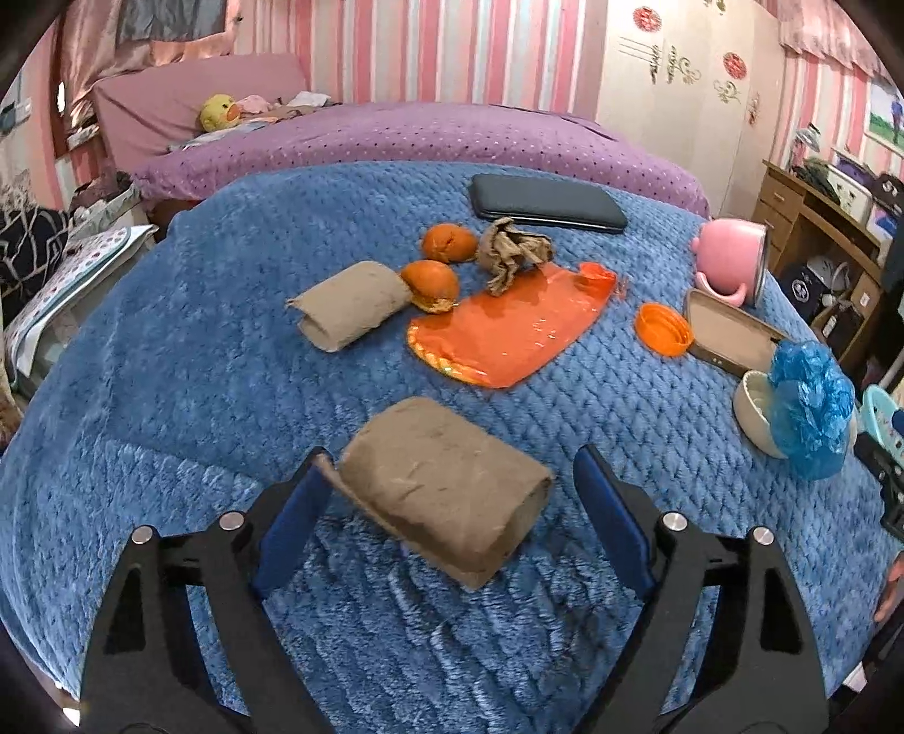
Q1. Would moving the tan paper roll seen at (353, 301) a bit to the left, as the camera sees it, bring it sideways closer to the orange lid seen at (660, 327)?
A1. no

Q2. Would you need to subtract from the orange lid's x-coordinate to reach the centre's x?
A2. yes

